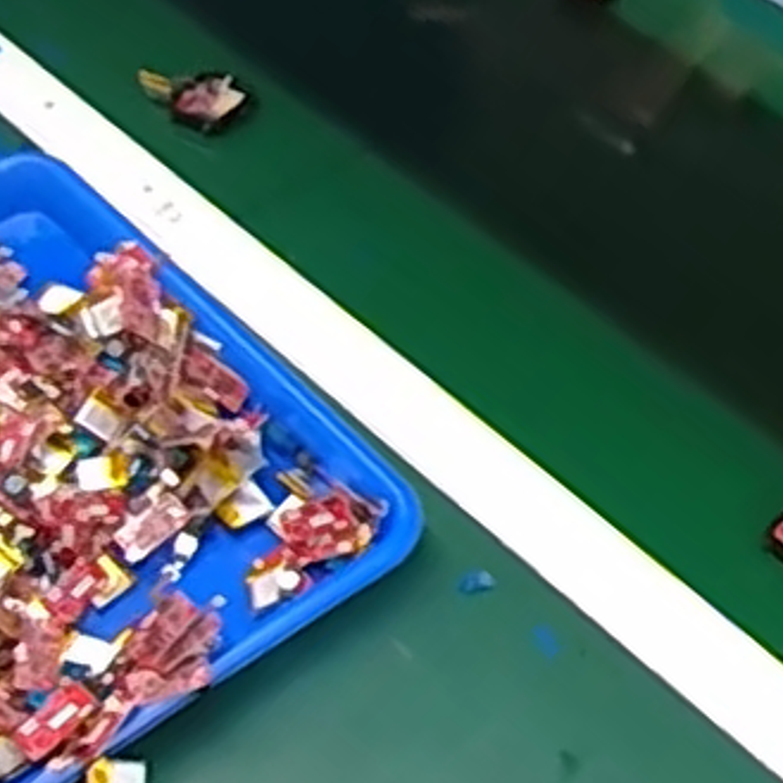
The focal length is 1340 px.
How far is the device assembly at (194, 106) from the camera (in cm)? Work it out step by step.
Edge pixels: (145, 93), (253, 98)
Real size ≈ 6.2 cm
Size in the image = √((253 - 145)² + (98 - 93)²) = 108 px
Depth = focal length × real size / size in the image = 1340 × 6.2 / 108 = 76.9 cm
